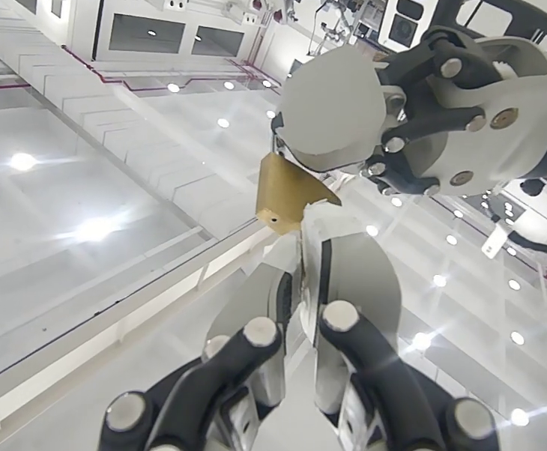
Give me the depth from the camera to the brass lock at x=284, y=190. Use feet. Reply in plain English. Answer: Around 0.5 feet.
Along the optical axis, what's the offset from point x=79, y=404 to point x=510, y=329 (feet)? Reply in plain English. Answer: Point x=510, y=329 is 7.7 feet farther back.
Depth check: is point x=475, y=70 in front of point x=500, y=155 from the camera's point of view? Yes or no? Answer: Yes
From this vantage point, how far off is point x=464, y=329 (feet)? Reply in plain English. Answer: Point x=464, y=329 sits about 15.5 feet away.
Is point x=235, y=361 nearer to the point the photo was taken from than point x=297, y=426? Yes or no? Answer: Yes
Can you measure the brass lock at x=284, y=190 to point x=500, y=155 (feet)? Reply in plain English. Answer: Straight line: 0.3 feet.
